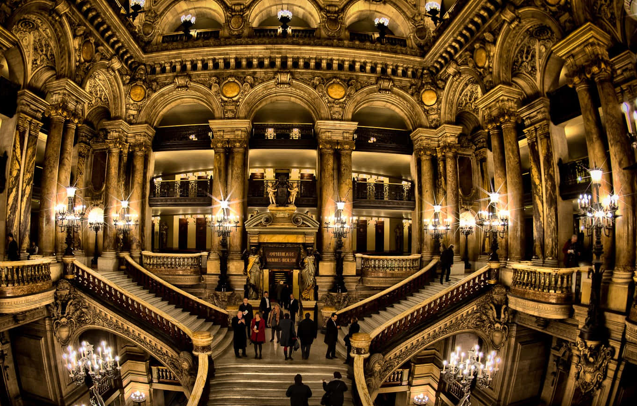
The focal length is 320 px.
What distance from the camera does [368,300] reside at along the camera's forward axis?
12.1 meters

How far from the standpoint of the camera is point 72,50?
1173 centimetres

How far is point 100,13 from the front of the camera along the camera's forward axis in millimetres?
12531

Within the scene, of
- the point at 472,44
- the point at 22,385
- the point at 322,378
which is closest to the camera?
the point at 322,378

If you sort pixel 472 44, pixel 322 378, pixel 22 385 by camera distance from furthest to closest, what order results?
1. pixel 472 44
2. pixel 22 385
3. pixel 322 378

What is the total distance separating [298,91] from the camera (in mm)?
16684

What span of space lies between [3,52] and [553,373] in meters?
20.5

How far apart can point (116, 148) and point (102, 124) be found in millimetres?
1353

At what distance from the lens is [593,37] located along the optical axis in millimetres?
9949

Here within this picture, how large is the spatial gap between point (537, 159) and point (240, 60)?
13.3m

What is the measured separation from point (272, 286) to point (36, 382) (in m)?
8.77

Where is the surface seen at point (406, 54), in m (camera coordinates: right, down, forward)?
(4.23, -7.28, 17.13)

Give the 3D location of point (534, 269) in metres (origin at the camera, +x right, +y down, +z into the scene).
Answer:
(6.27, 1.99, 10.19)

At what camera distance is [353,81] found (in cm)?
1698

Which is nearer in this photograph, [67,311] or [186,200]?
[67,311]

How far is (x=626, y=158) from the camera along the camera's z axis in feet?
31.2

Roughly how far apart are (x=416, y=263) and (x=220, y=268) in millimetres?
9135

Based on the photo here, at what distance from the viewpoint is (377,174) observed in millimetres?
22196

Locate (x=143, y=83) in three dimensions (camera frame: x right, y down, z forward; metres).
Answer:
(-8.89, -6.03, 15.94)

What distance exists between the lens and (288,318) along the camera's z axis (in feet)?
29.4

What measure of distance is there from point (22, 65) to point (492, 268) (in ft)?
58.4

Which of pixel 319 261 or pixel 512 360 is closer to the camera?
pixel 512 360

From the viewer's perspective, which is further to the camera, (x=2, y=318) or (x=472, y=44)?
(x=472, y=44)
